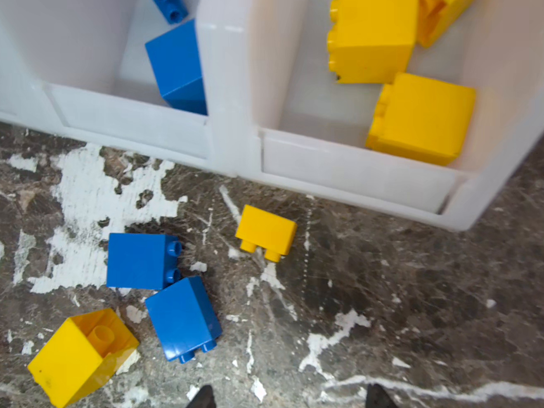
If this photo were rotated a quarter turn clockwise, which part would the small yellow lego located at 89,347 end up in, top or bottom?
top

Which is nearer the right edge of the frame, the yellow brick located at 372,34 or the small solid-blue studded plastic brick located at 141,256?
the yellow brick

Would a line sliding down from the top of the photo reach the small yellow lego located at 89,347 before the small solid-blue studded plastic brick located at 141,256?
no

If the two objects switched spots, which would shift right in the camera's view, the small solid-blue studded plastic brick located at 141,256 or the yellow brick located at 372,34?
the small solid-blue studded plastic brick

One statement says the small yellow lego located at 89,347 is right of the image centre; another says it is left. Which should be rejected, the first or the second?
the first

